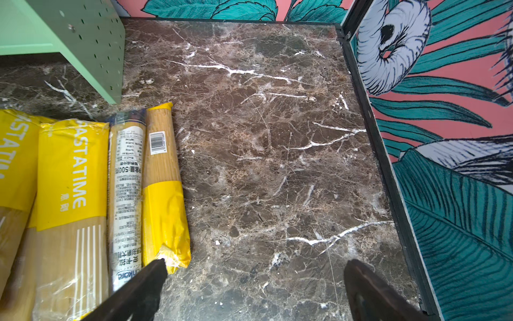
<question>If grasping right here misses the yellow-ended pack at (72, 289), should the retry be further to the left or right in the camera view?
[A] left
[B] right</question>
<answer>A</answer>
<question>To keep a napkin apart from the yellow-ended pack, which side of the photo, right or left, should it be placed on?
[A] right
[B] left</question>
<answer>A</answer>
